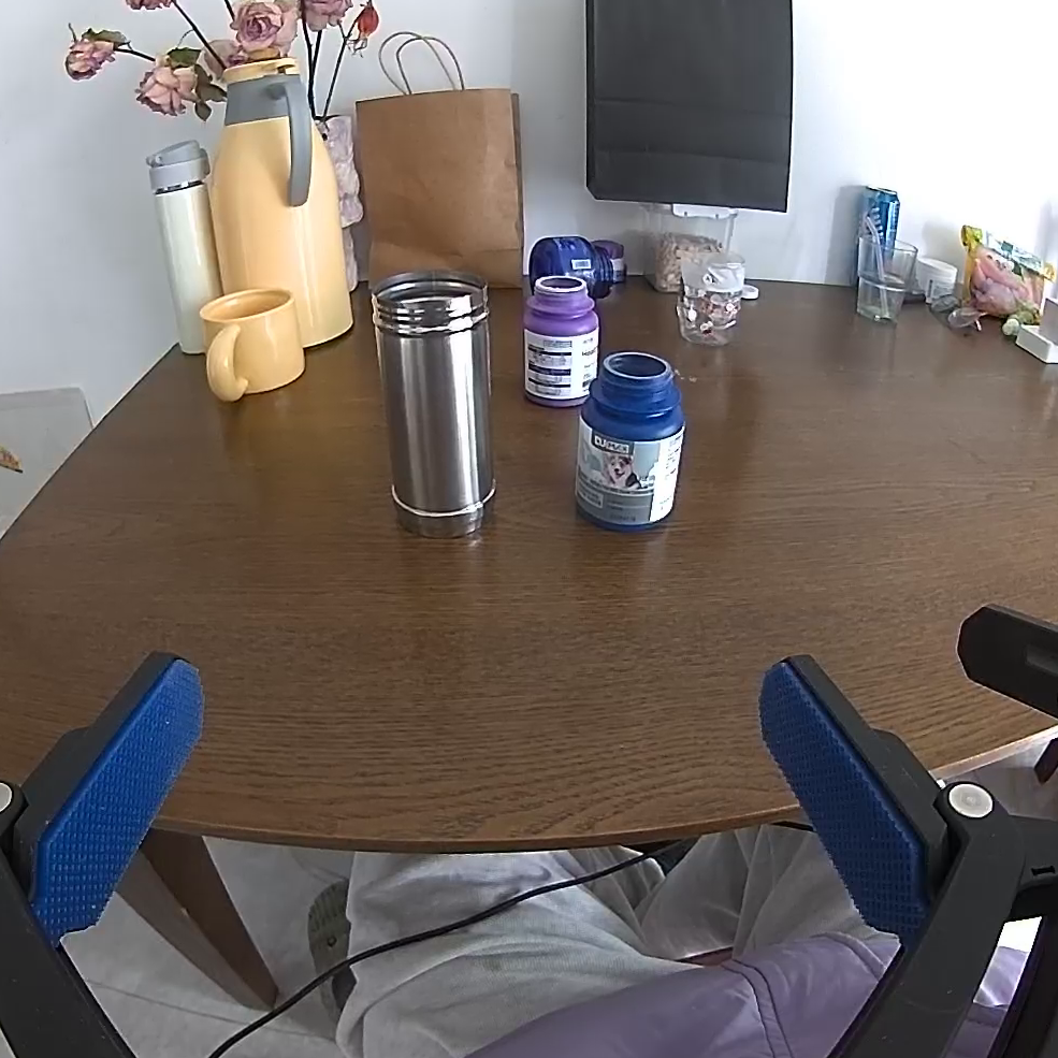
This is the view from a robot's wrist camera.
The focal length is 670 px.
### Which way should the camera pan to bring the yellow mug to the middle of the frame: right or left? Answer in JSON.
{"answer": "left"}

### After rotating the image 180 degrees, is the yellow jug on the right or left of the blue jar at (628,445)? Answer in JSON.
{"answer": "right"}

### A list of the two items meant to run from right to left was accidentally written left to right. Which item heads that mistaken list, the yellow mug or the stainless steel cup? Answer in JSON.
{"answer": "the yellow mug"}

### To get the stainless steel cup sliding away from the blue jar at (628,445), which side of it do I hit, left or right, camera view? Answer in JSON.
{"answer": "right"}

### To get the yellow jug more centred, should the arm rotate the camera a bit right? Answer in JSON.
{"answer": "no"}

### A shout from the camera bounces off each object. Which of the blue jar at (628,445) or the yellow jug sends its echo back quicker? Answer in JSON.
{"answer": "the blue jar"}

